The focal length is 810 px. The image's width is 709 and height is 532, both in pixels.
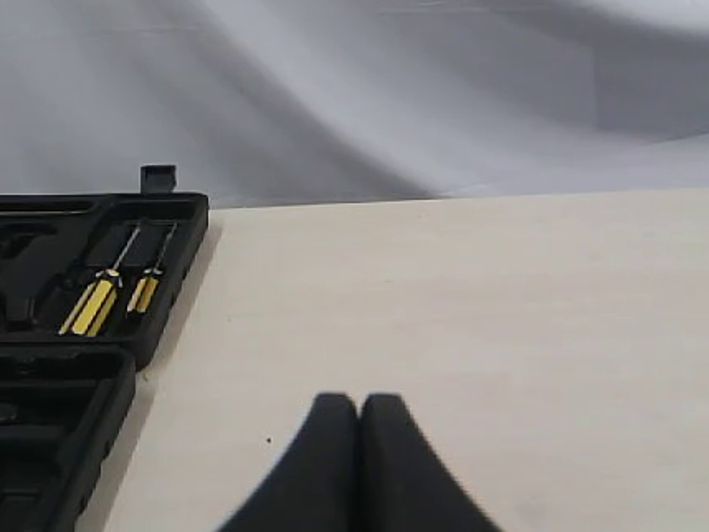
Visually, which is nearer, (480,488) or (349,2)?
(480,488)

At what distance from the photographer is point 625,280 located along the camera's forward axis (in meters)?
0.57

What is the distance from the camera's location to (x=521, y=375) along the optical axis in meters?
0.48

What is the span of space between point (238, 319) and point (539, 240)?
243 mm

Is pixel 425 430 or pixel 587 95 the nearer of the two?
pixel 425 430

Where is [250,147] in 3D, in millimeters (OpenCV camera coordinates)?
(-143, -162, 1108)

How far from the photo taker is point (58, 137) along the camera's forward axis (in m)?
1.12

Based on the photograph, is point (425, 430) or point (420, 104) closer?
point (425, 430)

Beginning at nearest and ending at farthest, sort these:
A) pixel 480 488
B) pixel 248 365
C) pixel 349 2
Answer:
pixel 480 488, pixel 248 365, pixel 349 2

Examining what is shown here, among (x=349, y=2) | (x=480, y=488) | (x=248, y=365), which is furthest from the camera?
(x=349, y=2)

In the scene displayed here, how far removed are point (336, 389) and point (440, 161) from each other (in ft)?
2.17

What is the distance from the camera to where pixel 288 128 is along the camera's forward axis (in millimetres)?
1089

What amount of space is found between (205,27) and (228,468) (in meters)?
0.75

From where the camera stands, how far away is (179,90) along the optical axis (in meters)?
1.08

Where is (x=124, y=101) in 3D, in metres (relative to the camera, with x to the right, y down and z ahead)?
(-0.309, -0.221, 1.088)

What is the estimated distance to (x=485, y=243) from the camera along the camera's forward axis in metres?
0.63

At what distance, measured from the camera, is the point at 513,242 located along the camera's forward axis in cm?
63.0

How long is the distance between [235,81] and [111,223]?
476mm

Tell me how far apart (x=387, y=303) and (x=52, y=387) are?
0.724 feet

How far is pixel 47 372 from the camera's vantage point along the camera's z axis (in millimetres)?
468

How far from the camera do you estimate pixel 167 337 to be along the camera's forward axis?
528 mm

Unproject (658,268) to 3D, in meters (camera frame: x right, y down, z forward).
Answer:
(0.215, 0.002, 0.584)

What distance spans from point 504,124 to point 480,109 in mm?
38
